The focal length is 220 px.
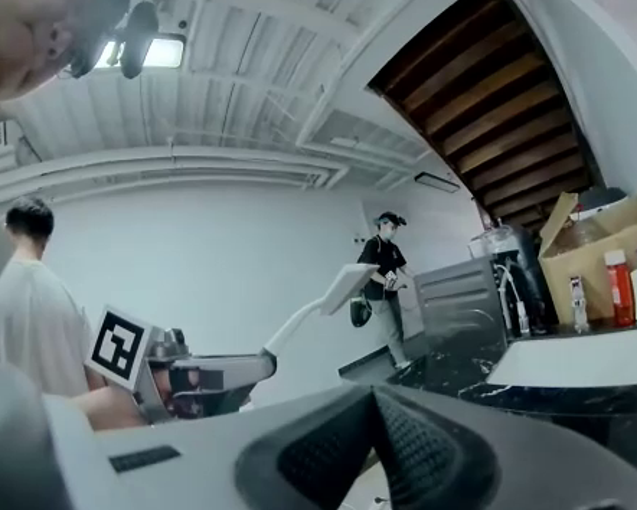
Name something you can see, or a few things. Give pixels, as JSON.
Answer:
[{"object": "squeegee", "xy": [312, 307]}]

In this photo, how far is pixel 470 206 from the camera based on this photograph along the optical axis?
4.437 metres

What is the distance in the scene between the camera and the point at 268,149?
7.734 feet

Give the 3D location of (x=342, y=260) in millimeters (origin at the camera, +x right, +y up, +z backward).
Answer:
(281, -59, -2604)

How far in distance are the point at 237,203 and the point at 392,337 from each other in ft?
6.835

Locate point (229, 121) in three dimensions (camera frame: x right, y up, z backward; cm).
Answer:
(-86.9, 124.0, -191.4)

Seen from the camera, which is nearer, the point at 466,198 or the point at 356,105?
the point at 356,105

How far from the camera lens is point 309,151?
2.289 meters

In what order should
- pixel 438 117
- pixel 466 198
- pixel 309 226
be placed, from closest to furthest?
1. pixel 438 117
2. pixel 309 226
3. pixel 466 198

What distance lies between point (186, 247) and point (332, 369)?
1.908 metres

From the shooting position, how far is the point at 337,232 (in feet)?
8.834

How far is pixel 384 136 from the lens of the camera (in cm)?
243.0

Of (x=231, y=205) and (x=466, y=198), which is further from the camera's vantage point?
(x=466, y=198)

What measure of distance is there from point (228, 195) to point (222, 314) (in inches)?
47.87

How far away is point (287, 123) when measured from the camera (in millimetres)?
2062

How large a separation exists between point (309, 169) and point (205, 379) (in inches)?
94.64

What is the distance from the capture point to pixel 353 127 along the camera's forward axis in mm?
2246

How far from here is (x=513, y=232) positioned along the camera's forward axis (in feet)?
4.346
